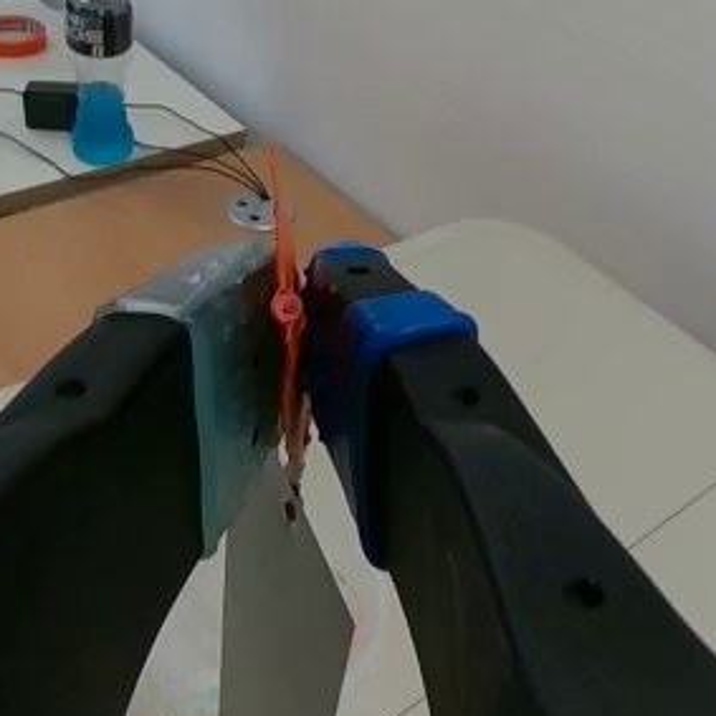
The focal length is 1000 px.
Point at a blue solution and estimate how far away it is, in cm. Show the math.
Pixel: (102, 137)
Endpoints: (102, 84), (102, 165)
Size in pixels = 165 − 84 = 81 px
Real size ≈ 9.2 cm
Depth = focal length × real size ÷ size in pixels = 1000 × 9.2 ÷ 81 = 113.6 cm
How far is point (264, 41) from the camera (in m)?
1.187
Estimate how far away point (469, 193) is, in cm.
99.2
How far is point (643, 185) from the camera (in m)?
0.822
